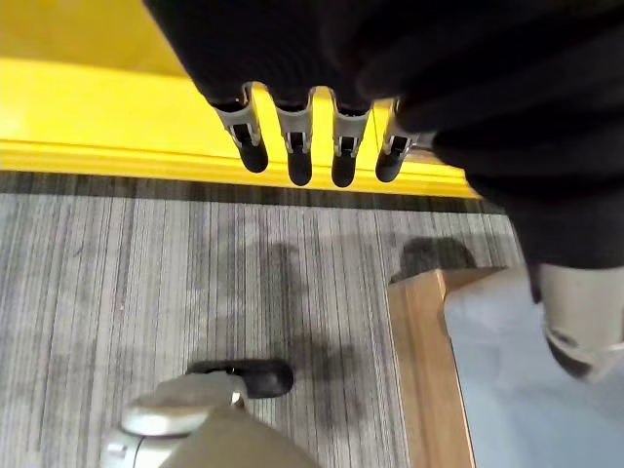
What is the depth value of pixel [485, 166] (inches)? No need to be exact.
4 inches.
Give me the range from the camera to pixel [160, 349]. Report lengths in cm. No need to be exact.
53 centimetres.
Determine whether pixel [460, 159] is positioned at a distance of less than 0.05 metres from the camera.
Nope.
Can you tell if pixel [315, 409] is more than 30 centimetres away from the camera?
Yep.
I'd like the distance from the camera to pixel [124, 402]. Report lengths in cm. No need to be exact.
50 centimetres.
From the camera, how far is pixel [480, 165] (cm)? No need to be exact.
9 centimetres.
